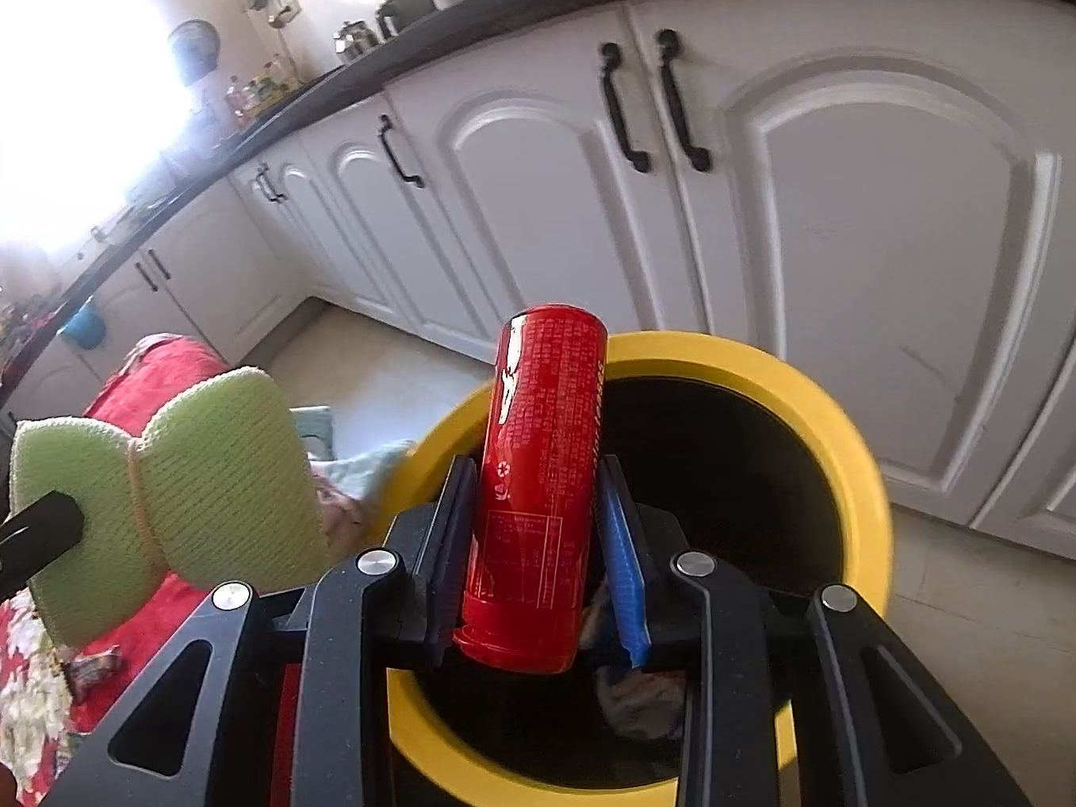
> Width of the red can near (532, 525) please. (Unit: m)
around 0.027 meters
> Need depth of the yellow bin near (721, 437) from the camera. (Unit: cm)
around 28.4 centimeters
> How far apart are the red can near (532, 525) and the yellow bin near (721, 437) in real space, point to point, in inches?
around 8.5 inches
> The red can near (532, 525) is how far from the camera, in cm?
around 10.4 centimeters
